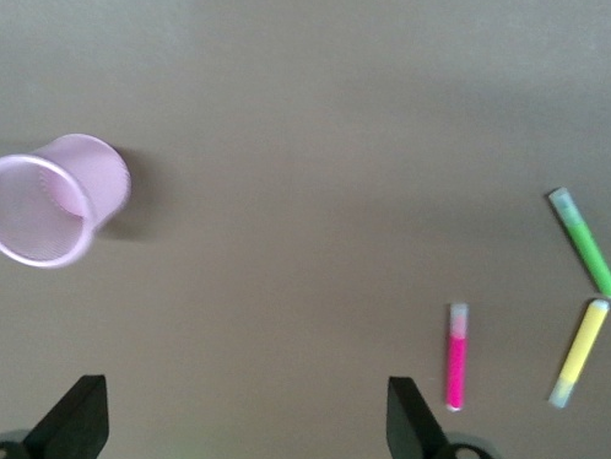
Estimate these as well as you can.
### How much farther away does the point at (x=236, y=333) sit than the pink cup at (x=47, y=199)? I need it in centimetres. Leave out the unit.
7.4

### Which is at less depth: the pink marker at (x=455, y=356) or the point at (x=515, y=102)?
point at (x=515, y=102)

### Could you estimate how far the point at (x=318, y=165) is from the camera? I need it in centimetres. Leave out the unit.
43.7

